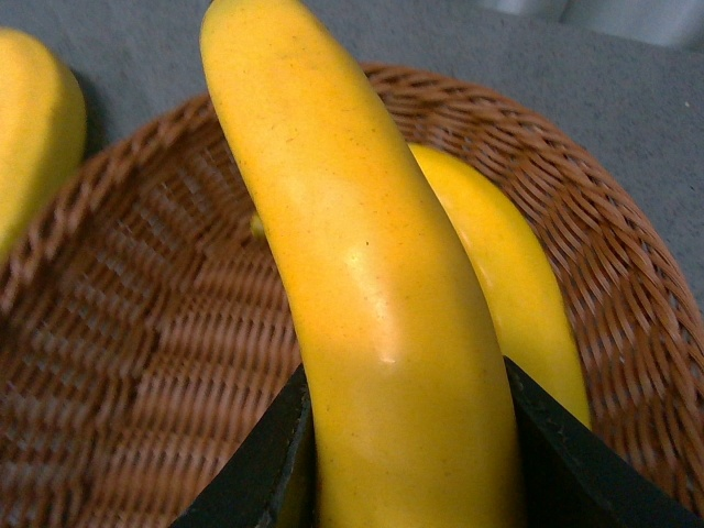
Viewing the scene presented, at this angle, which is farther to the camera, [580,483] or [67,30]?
[67,30]

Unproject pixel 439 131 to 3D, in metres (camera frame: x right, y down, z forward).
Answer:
(0.045, -0.072, 0.227)

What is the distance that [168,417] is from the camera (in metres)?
0.187

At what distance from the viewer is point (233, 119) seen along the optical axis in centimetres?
9.1

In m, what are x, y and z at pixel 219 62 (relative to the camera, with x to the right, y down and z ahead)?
(-0.029, -0.045, 0.095)

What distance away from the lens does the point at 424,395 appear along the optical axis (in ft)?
0.225

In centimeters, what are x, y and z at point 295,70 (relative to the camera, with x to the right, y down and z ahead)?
(-1.1, -4.0, 8.7)

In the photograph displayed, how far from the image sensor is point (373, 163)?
80 millimetres

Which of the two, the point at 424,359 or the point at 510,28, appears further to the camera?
the point at 510,28

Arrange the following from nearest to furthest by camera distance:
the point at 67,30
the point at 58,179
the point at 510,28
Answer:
the point at 58,179
the point at 67,30
the point at 510,28

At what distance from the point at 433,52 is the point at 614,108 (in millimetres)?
139

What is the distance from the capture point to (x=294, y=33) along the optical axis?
0.300 feet

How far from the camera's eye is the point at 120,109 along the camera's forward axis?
287mm

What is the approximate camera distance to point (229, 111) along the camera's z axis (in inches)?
3.65

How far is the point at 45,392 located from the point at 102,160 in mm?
95

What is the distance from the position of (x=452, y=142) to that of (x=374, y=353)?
183 mm

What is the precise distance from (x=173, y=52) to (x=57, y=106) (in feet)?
0.360

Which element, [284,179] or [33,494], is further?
[33,494]

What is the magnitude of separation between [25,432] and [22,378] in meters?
0.020

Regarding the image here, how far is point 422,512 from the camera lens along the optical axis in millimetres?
67

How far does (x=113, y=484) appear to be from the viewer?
0.172 m

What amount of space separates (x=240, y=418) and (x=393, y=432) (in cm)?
13.6

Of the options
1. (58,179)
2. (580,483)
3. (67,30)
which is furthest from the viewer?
(67,30)
